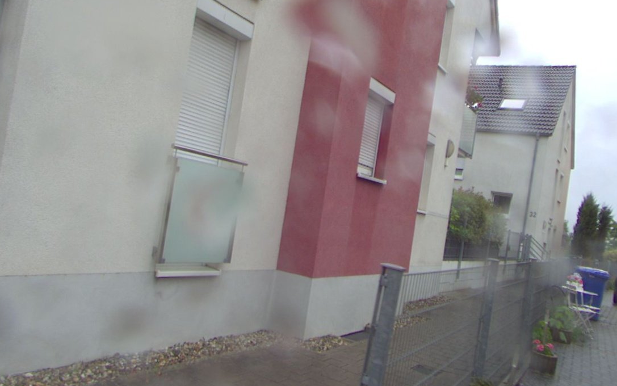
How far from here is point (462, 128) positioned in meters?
13.0

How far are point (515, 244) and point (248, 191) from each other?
17.2 metres

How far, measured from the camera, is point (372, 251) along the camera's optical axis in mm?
7994

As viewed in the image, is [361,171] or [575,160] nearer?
[361,171]

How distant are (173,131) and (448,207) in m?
8.83

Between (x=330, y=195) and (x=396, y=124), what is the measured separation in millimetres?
2063

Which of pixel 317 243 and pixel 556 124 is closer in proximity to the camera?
pixel 317 243

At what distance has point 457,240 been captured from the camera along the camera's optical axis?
14347 mm

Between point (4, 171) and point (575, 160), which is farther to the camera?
point (575, 160)

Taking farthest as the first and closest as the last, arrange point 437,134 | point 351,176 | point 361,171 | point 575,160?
point 575,160 > point 437,134 > point 361,171 > point 351,176

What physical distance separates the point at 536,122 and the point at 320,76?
20343mm

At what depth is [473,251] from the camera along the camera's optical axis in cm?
1575

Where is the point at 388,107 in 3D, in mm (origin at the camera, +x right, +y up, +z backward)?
(1159, 1195, -8132)

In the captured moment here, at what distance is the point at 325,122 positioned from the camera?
6718 millimetres

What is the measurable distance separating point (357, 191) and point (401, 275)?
2.32 m

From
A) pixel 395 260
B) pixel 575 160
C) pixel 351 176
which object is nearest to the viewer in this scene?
pixel 351 176

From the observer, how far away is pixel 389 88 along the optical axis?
25.8 feet

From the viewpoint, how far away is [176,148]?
4.91 m

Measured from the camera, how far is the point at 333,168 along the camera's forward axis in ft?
22.1

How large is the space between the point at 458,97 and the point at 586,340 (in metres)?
5.63

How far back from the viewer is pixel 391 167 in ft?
27.0

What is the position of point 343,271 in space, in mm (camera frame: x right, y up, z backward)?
(454, -970, -7260)

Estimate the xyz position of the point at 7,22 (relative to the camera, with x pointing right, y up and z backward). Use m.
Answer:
(-2.12, 1.16, -3.91)
